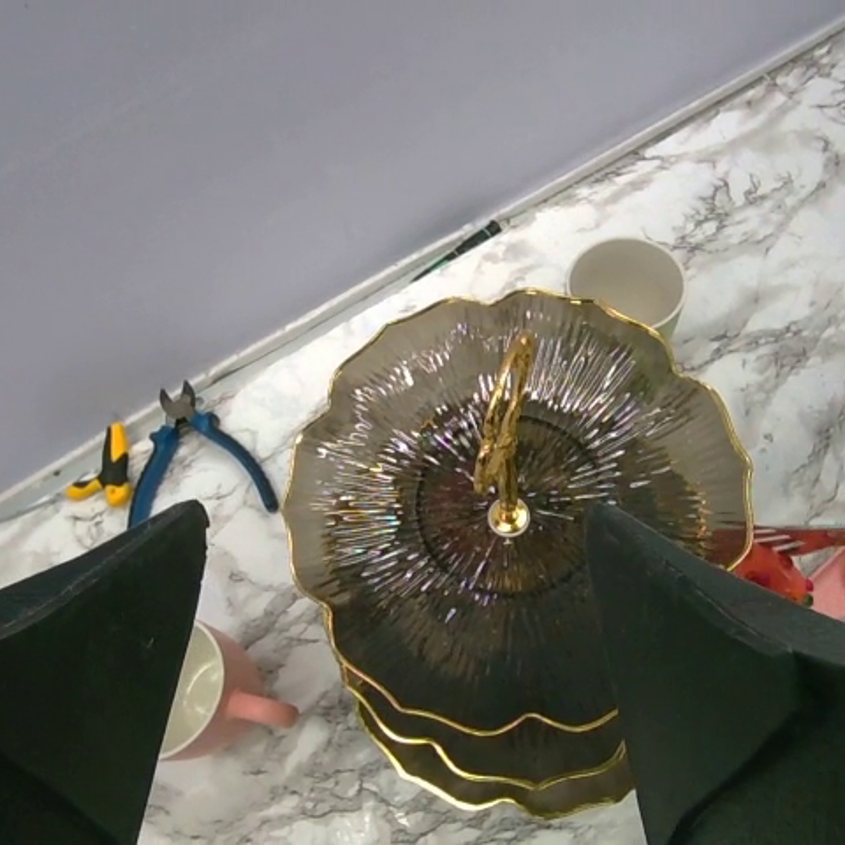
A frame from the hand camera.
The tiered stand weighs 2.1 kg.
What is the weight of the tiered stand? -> 2.1 kg
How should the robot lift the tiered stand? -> Gently, by its gold top handle.
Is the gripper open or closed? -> It's open.
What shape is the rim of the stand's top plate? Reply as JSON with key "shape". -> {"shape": "scalloped"}
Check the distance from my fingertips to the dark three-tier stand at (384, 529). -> roughly 0.127 m
